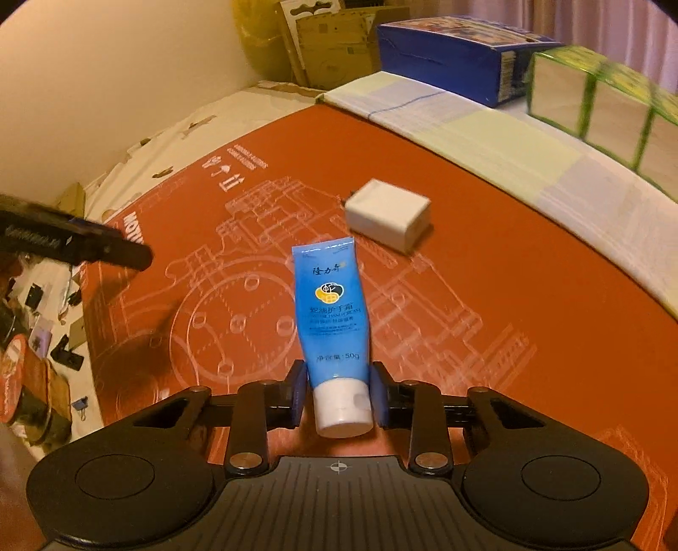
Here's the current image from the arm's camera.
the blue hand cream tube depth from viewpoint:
15 cm
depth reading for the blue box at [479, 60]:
30 cm
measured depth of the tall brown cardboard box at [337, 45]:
92 cm
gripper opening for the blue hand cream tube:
3 cm
